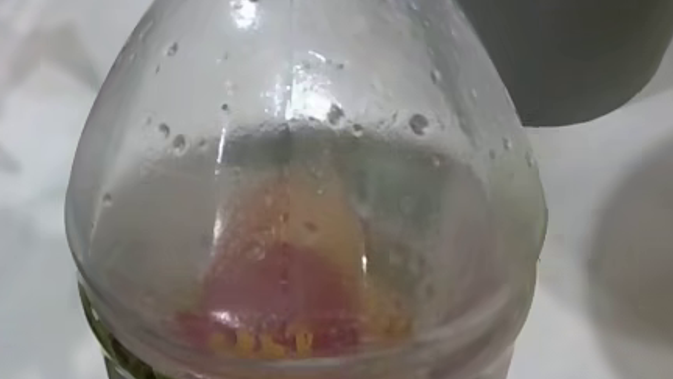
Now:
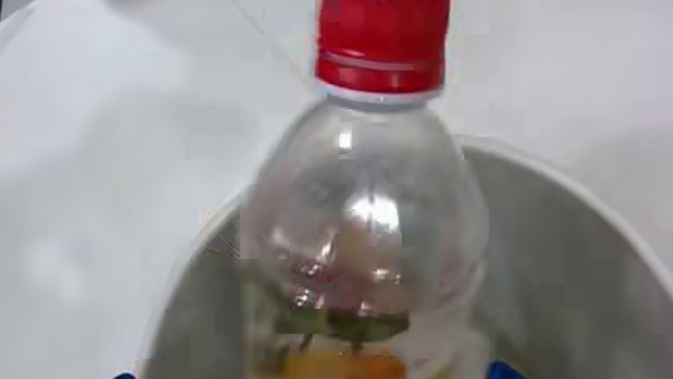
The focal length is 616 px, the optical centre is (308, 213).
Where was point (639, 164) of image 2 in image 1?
out of view
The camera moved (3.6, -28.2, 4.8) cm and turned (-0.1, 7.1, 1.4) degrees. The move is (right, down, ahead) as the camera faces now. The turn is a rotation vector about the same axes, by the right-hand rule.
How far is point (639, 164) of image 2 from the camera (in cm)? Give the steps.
Same point in image 1: out of view, so can't triangulate
Estimated depth: about 44.9 cm
